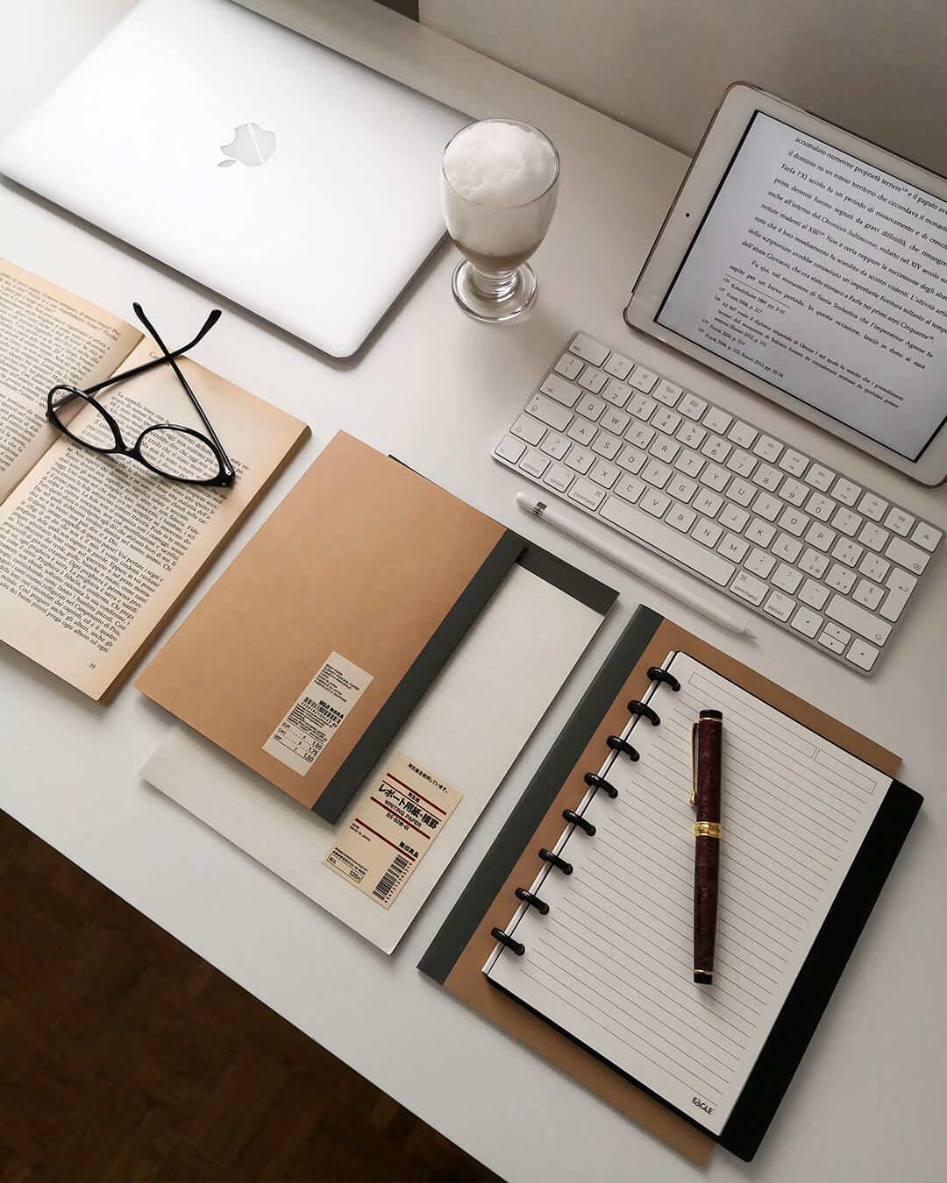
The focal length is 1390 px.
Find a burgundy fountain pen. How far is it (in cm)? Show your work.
Position in the image: (707, 839)
Endpoints: (704, 983), (707, 711)
Size in pixels = √((707 − 704)² + (983 − 711)²) = 272 px
Physical size ≈ 14.6 cm
Depth = focal length × physical size / size in pixels = 1390 × 14.6 / 272 = 74.6 cm
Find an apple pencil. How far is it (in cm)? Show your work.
Position in the image: (632, 564)
Endpoints: (516, 496), (753, 635)
Size in pixels = √((753 − 516)² + (635 − 496)²) = 275 px
Physical size ≈ 16.1 cm
Depth = focal length × physical size / size in pixels = 1390 × 16.1 / 275 = 81.4 cm
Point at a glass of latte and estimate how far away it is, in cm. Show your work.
Position in the image: (497, 212)
Endpoints: (493, 321), (502, 120)
Size in pixels = √((502 − 493)² + (321 − 120)²) = 201 px
Physical size ≈ 11.4 cm
Depth = focal length × physical size / size in pixels = 1390 × 11.4 / 201 = 78.8 cm
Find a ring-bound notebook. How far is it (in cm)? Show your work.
Position in the image: (639, 889)
Endpoints: (601, 1092), (758, 676)
Size in pixels = √((758 − 601)² + (1092 − 676)²) = 445 px
Physical size ≈ 24.0 cm
Depth = focal length × physical size / size in pixels = 1390 × 24.0 / 445 = 75.0 cm
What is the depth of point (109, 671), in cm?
78.8
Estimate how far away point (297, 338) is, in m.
0.873
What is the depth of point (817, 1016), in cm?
73.2
